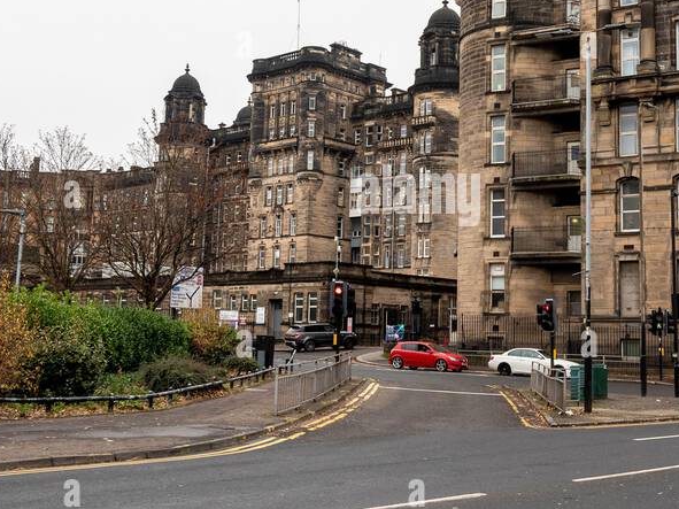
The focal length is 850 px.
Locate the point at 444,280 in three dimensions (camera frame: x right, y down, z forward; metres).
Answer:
(9.46, 2.33, 75.65)

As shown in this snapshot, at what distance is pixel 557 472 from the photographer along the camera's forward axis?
11.7 m

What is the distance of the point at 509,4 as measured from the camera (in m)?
46.9

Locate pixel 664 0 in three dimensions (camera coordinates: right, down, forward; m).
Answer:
(16.38, -12.80, 41.44)

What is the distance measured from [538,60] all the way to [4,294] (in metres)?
35.0

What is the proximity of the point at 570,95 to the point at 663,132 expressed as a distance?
6.14m

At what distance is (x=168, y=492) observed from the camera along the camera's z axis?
33.0 feet

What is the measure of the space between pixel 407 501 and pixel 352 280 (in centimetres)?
5772

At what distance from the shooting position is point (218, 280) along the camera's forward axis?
7589cm

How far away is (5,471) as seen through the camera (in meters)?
11.6

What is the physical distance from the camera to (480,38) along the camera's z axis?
155 ft

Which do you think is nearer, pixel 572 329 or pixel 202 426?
pixel 202 426

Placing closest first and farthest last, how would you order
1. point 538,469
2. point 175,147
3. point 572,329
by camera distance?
point 538,469
point 175,147
point 572,329

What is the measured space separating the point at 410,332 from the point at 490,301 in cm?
2504

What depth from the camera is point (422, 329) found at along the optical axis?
243 ft

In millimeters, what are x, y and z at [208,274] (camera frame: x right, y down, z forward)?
(-10595, 1573, 71385)

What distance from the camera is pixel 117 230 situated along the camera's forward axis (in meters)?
33.9

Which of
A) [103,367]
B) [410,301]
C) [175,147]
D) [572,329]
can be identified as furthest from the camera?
[410,301]

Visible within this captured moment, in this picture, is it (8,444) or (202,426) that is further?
(202,426)

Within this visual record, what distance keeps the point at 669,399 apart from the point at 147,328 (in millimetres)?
16376

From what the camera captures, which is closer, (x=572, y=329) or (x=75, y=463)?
(x=75, y=463)

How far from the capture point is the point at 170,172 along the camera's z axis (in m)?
34.6

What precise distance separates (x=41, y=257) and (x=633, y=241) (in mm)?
29180
